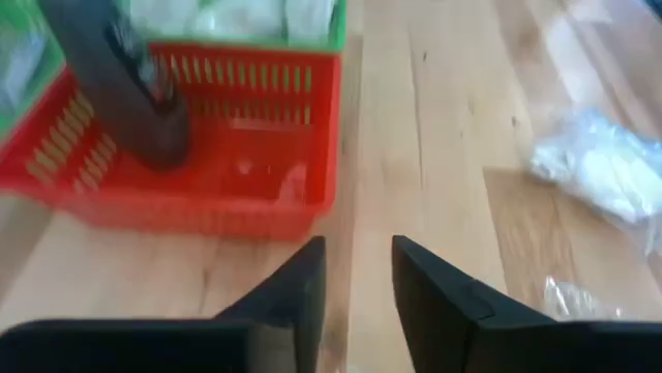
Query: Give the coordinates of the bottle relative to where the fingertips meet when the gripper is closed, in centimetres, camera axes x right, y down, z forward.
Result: (-10.8, -6.3, 5.6)
